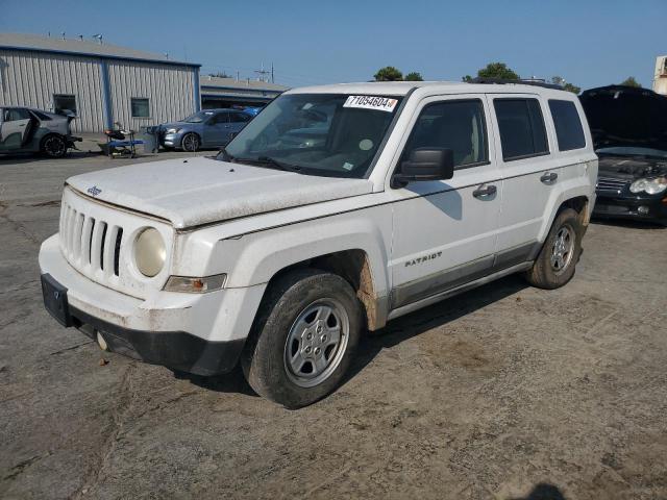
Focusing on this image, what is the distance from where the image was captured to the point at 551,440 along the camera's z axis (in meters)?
3.11

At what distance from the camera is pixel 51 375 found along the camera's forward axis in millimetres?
3742

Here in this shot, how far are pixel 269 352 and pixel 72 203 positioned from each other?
1562 mm

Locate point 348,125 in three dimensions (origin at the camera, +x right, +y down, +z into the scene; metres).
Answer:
(0.10, -0.86, 3.97)

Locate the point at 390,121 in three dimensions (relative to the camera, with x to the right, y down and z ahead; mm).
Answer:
(372, -844, 3750)

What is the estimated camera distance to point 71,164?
1661cm

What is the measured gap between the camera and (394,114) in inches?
148

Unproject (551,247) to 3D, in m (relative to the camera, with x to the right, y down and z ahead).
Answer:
(2.05, -0.02, 5.37)

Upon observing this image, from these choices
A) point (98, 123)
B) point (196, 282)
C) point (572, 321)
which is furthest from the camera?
point (98, 123)

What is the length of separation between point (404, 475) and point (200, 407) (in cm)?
129

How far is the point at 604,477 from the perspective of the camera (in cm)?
282

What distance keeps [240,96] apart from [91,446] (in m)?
46.2

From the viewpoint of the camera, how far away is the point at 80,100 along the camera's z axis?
28.3 metres

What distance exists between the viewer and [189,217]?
9.03ft

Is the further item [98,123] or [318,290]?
[98,123]

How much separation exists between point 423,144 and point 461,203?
1.71 feet

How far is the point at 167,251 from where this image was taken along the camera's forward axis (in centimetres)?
279

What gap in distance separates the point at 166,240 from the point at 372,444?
4.97 feet

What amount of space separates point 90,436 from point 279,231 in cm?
151

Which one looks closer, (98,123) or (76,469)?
(76,469)

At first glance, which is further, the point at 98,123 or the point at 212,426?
the point at 98,123

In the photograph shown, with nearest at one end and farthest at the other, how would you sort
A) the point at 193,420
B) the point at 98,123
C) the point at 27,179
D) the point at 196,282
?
the point at 196,282, the point at 193,420, the point at 27,179, the point at 98,123

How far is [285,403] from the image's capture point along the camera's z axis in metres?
3.29
